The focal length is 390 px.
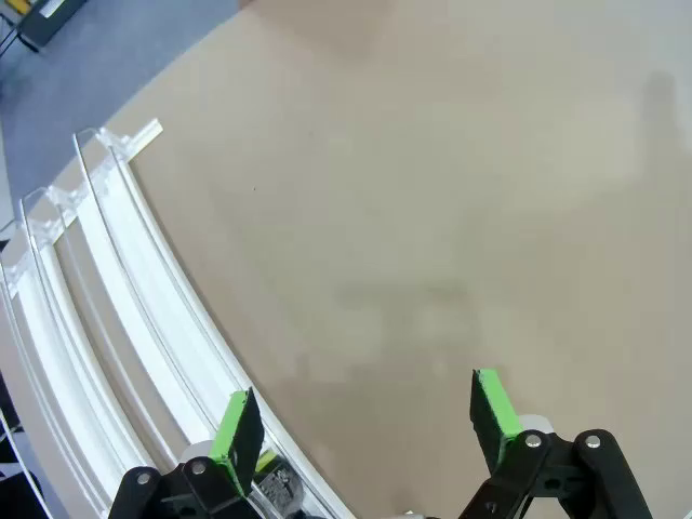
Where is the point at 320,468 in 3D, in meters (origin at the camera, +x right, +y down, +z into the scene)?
(-0.017, 0.134, 0.237)

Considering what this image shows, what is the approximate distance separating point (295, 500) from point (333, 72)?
304mm

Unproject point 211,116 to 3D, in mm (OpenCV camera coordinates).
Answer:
(-108, -119, 286)

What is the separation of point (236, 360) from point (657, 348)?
297 millimetres

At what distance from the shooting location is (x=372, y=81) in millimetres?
269

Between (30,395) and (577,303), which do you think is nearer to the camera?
(577,303)

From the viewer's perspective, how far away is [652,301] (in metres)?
0.217

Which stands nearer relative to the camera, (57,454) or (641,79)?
(641,79)

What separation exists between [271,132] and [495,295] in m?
0.193

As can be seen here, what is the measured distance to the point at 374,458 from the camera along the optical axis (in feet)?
0.765

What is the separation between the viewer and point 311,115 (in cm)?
27.2

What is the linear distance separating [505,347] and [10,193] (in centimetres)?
208.8

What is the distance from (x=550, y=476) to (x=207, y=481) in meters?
0.088

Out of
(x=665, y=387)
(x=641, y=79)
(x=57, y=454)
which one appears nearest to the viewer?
(x=665, y=387)

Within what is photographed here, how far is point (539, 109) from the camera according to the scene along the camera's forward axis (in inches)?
9.73

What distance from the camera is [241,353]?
25.4 centimetres

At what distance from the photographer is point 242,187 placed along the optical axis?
27.2 centimetres

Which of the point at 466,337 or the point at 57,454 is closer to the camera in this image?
the point at 466,337

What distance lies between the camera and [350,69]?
0.273 m

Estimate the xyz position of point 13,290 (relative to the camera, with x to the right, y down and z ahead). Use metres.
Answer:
(-0.339, 0.025, 0.297)

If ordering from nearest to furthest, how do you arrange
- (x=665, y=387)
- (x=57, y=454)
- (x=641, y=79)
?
(x=665, y=387) < (x=641, y=79) < (x=57, y=454)

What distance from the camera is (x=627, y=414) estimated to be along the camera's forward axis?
210 millimetres

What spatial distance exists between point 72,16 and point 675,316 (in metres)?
2.617
